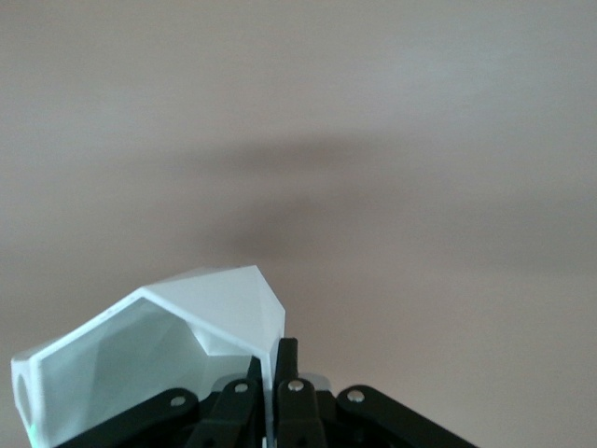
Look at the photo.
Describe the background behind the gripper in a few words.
A plain, beige-grey surface
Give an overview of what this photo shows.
A black gripper with visible screws reaches in from the bottom edge, holding a white, hollow object with flat, angled faces. Behind it is a plain beige-grey surface with soft, blurry shadows. Nothing else is clearly visible.
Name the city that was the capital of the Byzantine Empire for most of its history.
Constantinople was the capital of the Byzantine Empire for most of its history.
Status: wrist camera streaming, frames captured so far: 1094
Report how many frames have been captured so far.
1094 frames
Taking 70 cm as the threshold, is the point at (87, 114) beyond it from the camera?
no
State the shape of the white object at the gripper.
Hollow and faceted, with angular sides
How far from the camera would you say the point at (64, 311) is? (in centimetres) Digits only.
49.1
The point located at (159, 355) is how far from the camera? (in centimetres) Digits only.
16.6
